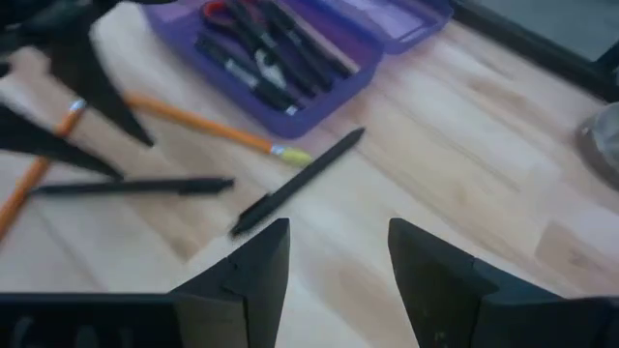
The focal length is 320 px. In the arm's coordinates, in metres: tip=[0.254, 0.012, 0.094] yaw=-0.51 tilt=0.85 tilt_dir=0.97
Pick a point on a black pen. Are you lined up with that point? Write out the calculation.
Black pen: pixel (263, 208)
Spot straight below the gripper: (309, 285)
Error right in the picture ≈ -0.034 m
Error up in the picture ≈ 0.053 m
Picture right, in the arm's axes = (cos(yaw), sin(yaw)) = (cos(-0.51), sin(-0.51)) = (0.873, -0.488)
Picture up, in the arm's axes = (-sin(yaw), cos(yaw)) = (0.488, 0.873)
Move = error right × picture right + error up × picture up = -0.034 × (0.873, -0.488) + 0.053 × (0.488, 0.873) = (-0.004, 0.063) m
Target = tip + move = (0.254, 0.012) + (-0.004, 0.063) = (0.250, 0.075) m
Length of the move = √((-0.004)² + 0.063²) = 0.063 m
Lined up (within 0.02 m)? 0.063 ≥ 0.02, so no
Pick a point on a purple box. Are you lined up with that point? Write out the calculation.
Purple box: pixel (418, 18)
Spot straight below the gripper: (309, 285)
Error right in the picture ≈ 0.132 m
Error up in the picture ≈ 0.310 m
Picture right, in the arm's axes = (cos(yaw), sin(yaw)) = (cos(-0.51), sin(-0.51)) = (0.873, -0.488)
Picture up, in the arm's axes = (-sin(yaw), cos(yaw)) = (0.488, 0.873)
Move = error right × picture right + error up × picture up = 0.132 × (0.873, -0.488) + 0.310 × (0.488, 0.873) = (0.267, 0.206) m
Target = tip + move = (0.254, 0.012) + (0.267, 0.206) = (0.521, 0.218) m
Length of the move = √(0.267² + 0.206²) = 0.337 m
Lined up (within 0.02 m)? 0.337 ≥ 0.02, so no
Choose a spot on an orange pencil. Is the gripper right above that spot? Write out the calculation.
Orange pencil: pixel (10, 212)
Spot straight below the gripper: (309, 285)
Error right in the picture ≈ -0.207 m
Error up in the picture ≈ 0.044 m
Picture right, in the arm's axes = (cos(yaw), sin(yaw)) = (cos(-0.51), sin(-0.51)) = (0.873, -0.488)
Picture up, in the arm's axes = (-sin(yaw), cos(yaw)) = (0.488, 0.873)
Move = error right × picture right + error up × picture up = -0.207 × (0.873, -0.488) + 0.044 × (0.488, 0.873) = (-0.159, 0.139) m
Target = tip + move = (0.254, 0.012) + (-0.159, 0.139) = (0.095, 0.151) m
Length of the move = √((-0.159)² + 0.139²) = 0.211 m
Lined up (within 0.02 m)? 0.211 ≥ 0.02, so no
